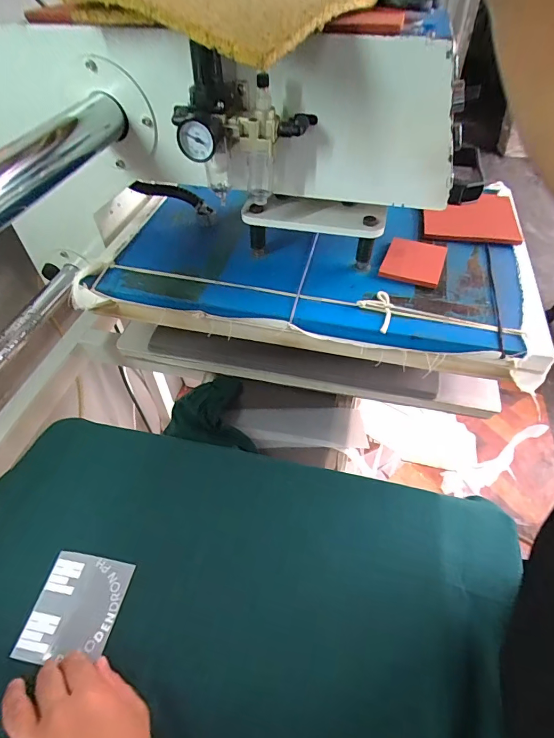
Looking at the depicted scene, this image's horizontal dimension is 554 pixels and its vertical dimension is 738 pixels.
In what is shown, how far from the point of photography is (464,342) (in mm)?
473

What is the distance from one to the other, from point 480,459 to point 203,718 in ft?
4.46

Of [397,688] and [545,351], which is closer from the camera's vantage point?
[397,688]

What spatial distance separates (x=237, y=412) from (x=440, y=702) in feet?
1.41

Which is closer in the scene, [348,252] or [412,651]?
[412,651]

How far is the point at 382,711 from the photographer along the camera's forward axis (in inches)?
14.11

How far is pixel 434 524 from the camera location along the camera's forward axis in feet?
1.48

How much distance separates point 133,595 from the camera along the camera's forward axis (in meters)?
0.41

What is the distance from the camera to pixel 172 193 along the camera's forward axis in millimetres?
612

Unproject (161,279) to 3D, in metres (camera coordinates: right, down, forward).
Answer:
(-0.157, -0.123, 0.553)

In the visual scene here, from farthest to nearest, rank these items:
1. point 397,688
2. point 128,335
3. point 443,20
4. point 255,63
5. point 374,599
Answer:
point 128,335 > point 443,20 > point 374,599 > point 397,688 > point 255,63

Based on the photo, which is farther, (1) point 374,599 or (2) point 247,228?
(2) point 247,228

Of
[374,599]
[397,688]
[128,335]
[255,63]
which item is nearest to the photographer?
[255,63]

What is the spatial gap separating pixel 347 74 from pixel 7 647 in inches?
26.26

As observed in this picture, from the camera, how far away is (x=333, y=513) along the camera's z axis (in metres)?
0.46

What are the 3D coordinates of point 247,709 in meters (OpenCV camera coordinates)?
(-0.026, 0.297, 0.353)

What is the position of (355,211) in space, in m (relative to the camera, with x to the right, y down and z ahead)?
(0.098, -0.199, 0.510)

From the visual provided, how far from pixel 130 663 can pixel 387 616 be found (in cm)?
24.6

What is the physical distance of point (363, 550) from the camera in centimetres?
44.2

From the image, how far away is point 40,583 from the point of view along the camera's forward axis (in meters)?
0.42

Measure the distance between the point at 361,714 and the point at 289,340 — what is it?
1.265 ft

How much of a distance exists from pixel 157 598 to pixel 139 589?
2.2cm

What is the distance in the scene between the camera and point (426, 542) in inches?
17.25
